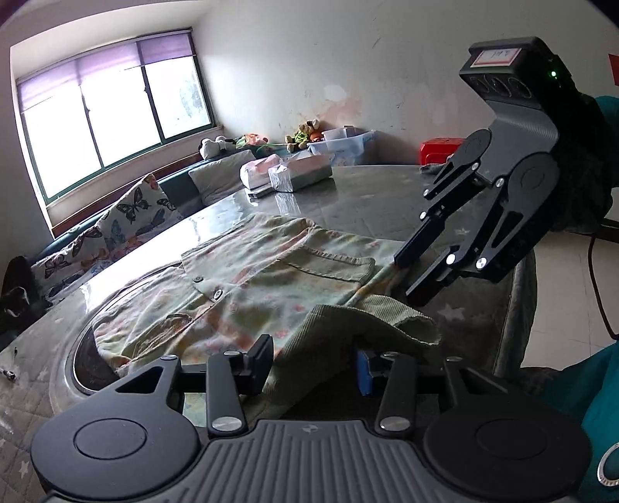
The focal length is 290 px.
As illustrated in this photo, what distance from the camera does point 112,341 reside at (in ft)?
0.915

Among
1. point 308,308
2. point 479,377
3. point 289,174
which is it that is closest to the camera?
point 479,377

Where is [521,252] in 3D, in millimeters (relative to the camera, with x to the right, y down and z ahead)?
(118, -10, 131)

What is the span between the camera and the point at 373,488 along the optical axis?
1.61 inches

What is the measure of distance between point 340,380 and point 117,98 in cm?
325.7

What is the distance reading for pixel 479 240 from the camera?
0.156 m

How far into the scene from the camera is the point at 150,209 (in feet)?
5.742

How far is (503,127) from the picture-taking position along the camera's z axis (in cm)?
16.3

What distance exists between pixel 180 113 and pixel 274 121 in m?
1.184

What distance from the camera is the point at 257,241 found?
1.291 feet

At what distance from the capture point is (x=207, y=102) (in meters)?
2.757

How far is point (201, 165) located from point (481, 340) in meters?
2.335

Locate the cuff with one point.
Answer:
(371, 321)

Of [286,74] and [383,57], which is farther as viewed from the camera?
[286,74]

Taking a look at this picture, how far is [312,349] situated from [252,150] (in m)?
2.565

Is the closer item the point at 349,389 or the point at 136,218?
the point at 349,389

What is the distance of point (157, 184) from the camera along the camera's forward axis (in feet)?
5.879

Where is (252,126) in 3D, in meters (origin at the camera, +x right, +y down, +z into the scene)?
(-0.595, -1.460, 2.602)
